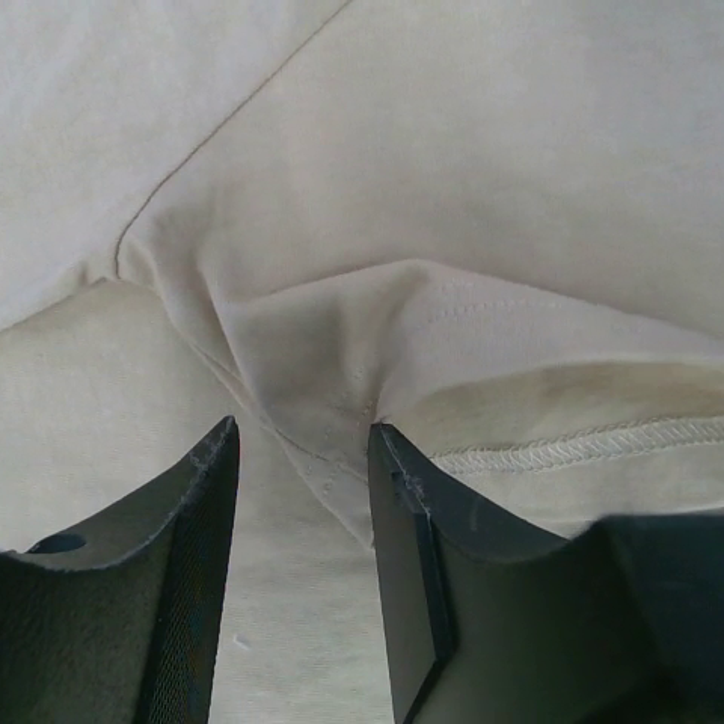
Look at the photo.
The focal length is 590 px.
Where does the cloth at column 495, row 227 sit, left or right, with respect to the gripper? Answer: right
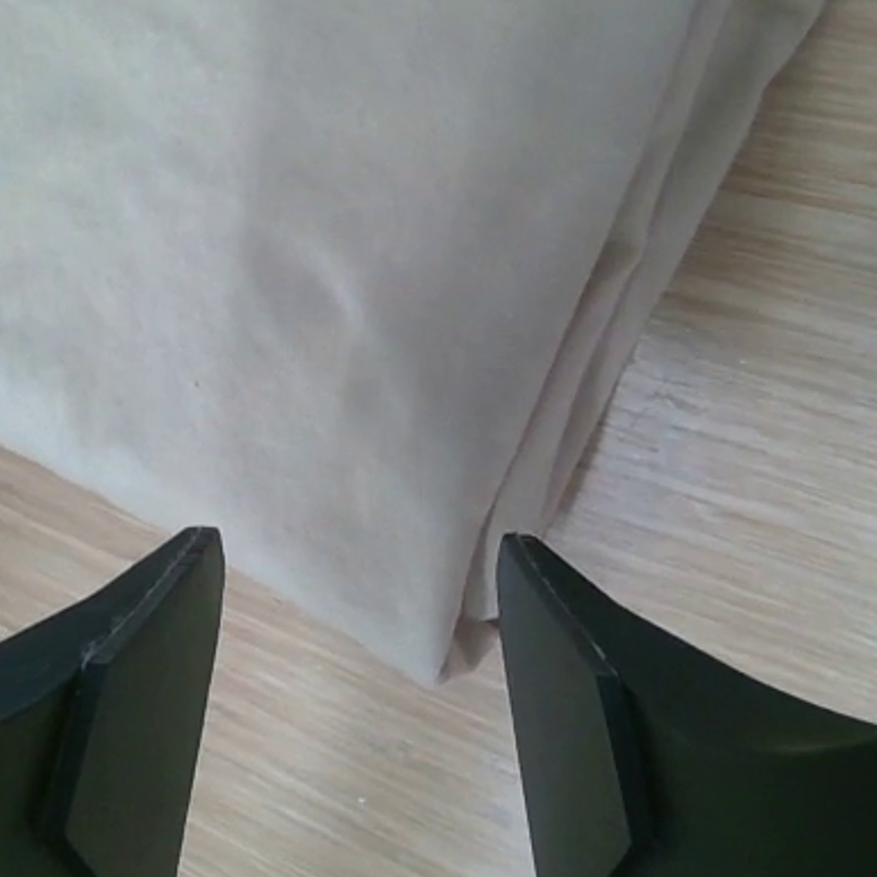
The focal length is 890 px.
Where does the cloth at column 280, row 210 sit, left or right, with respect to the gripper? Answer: left
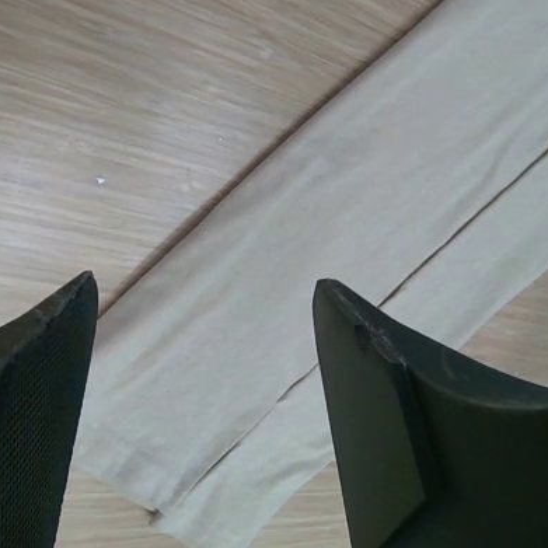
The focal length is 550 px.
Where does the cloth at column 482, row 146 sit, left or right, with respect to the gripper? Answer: right
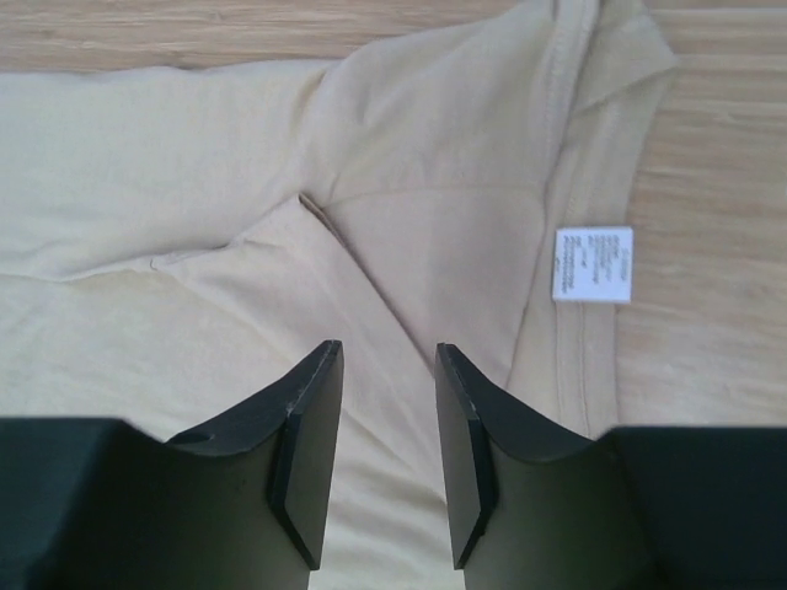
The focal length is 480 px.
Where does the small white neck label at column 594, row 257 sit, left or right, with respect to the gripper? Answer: right
